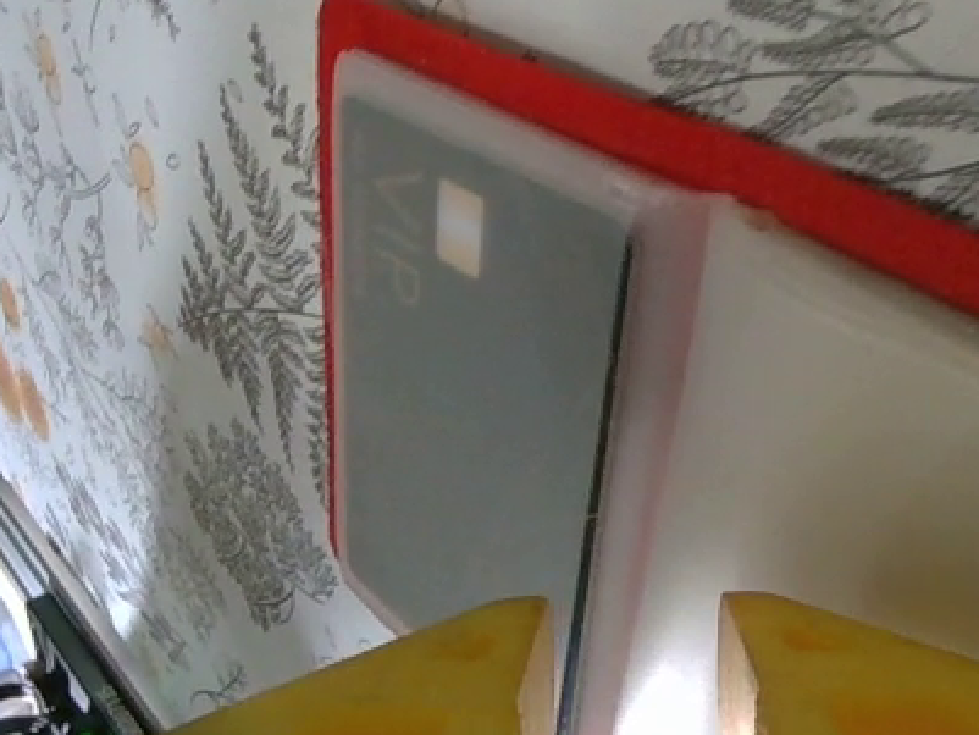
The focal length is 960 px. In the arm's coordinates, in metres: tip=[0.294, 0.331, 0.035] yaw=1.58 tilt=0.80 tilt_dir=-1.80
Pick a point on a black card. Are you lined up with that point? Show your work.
Black card: at (484, 279)
Where the gripper would land if lowered straight down: (735, 577)
Offset right in the picture ~ -0.035 m
Offset up in the picture ~ 0.028 m
Picture right, in the arm's axes = (cos(yaw), sin(yaw)) = (cos(1.58), sin(1.58)) = (-0.009, 1.000)
Picture up, in the arm's axes = (-sin(yaw), cos(yaw)) = (-1.000, -0.009)
Move = offset right * picture right + offset up * picture up = -0.035 * (-0.009, 1.000) + 0.028 * (-1.000, -0.009) = (-0.028, -0.035) m
Target = tip + move = (0.294, 0.331) + (-0.028, -0.035) = (0.266, 0.296) m
Length of the move = sqrt((-0.028)**2 + (-0.035)**2) = 0.045 m
Lined up (within 0.02 m)? 0.045 >= 0.02, so no
